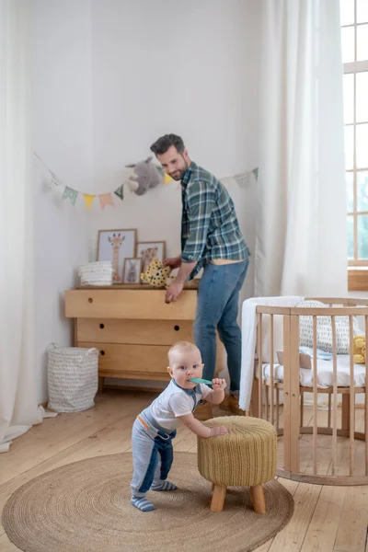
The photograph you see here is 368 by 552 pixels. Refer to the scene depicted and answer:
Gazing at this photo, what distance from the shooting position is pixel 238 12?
340 cm

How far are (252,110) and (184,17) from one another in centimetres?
74

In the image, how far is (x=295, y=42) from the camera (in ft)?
10.3

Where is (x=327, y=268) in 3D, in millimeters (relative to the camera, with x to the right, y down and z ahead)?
(756, -41, 3090)

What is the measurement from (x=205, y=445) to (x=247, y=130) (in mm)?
2155

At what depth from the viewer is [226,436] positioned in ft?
5.69

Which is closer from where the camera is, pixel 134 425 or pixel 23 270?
pixel 134 425

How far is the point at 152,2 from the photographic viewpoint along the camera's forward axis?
3.60 metres

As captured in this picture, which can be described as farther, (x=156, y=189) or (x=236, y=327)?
(x=156, y=189)

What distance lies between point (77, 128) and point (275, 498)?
254 cm

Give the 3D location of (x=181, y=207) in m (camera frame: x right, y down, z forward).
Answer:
(-0.01, -0.42, 3.55)

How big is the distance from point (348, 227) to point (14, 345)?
1.94 metres

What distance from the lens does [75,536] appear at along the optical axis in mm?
1617

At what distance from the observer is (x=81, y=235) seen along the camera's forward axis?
3.65 meters

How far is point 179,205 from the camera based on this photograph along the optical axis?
140 inches

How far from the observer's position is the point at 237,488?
1.98 meters

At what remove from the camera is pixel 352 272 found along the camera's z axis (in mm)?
3180

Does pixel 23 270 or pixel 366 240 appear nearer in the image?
pixel 23 270

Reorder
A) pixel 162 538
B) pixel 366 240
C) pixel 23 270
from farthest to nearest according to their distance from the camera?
pixel 366 240
pixel 23 270
pixel 162 538

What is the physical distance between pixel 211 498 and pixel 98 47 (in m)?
2.93

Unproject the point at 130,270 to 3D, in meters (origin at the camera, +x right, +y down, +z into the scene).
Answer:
(-0.33, -0.03, 3.58)

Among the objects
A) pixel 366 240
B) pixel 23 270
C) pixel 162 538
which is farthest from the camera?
pixel 366 240

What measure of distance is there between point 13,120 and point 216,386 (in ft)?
5.47
